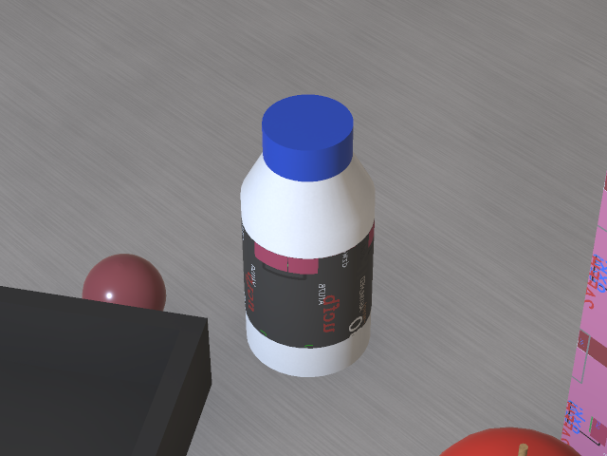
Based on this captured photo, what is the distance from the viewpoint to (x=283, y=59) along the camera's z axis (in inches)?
26.68

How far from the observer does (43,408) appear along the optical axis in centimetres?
51.7

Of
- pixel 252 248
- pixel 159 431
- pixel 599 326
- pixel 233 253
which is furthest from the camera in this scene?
pixel 233 253

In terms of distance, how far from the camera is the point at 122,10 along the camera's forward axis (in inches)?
27.88

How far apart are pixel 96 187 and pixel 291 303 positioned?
138mm

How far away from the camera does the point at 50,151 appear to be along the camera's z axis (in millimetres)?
628

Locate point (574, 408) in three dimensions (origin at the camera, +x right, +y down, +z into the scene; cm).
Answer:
(8.5, 5.7, 46.4)

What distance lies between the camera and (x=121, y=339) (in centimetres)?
51.3

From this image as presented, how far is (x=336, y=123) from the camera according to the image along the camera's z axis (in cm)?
48.3

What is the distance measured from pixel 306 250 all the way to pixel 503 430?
0.092 meters

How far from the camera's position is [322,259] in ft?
1.619

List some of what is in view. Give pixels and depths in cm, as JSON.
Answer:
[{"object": "bottle", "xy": [307, 240], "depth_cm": 48.7}]

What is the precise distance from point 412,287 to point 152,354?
0.359 ft

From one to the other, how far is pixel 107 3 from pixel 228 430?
277 millimetres

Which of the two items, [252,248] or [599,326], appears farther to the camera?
[252,248]

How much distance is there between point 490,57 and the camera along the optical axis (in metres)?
0.678

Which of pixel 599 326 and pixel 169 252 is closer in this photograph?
pixel 599 326

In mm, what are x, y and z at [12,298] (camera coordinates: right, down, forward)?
(-101, 25, 515)
